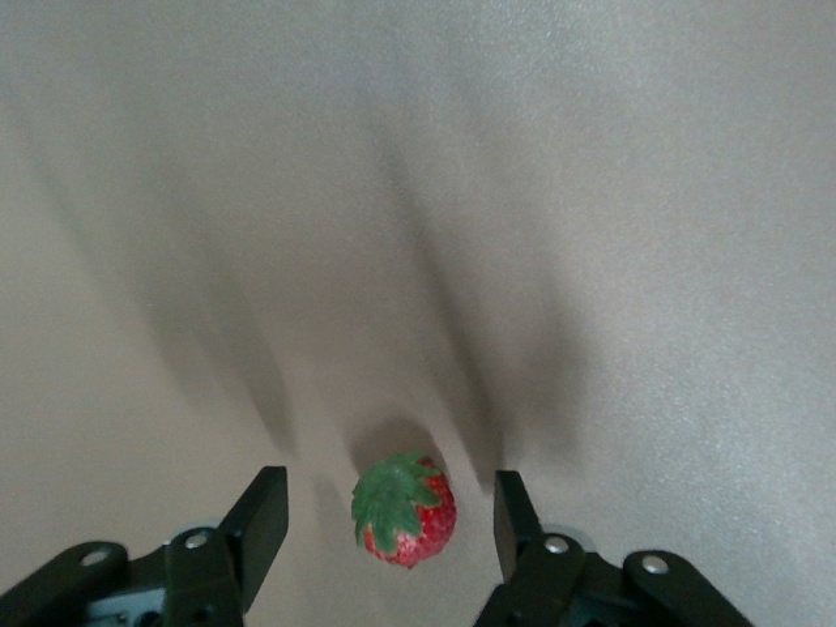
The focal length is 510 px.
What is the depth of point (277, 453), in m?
0.176
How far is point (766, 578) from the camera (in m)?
0.146
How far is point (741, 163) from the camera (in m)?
0.129
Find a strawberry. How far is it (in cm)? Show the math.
Location: (401, 506)
Endpoints: (378, 463), (426, 558)
Apparent size = √((426 - 378)² + (558 - 463)²) = 106 px
Actual size ≈ 3.1 cm
Depth = focal length · actual size / apparent size = 510 · 3.1 / 106 = 14.9 cm
